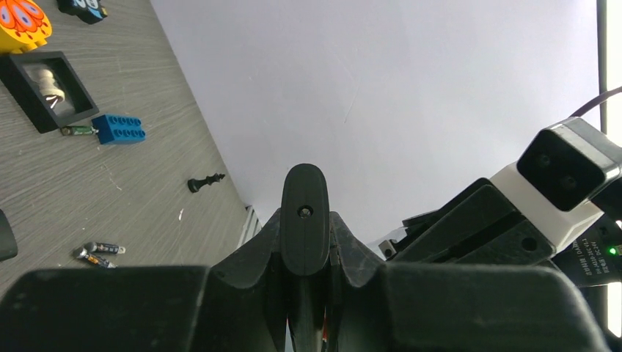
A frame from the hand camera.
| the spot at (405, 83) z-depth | 748mm. |
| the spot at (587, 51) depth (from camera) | 743mm. |
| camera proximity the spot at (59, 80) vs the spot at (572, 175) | The spot at (572, 175). |
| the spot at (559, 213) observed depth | 189mm. |
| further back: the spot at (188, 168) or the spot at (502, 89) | The spot at (502, 89). |
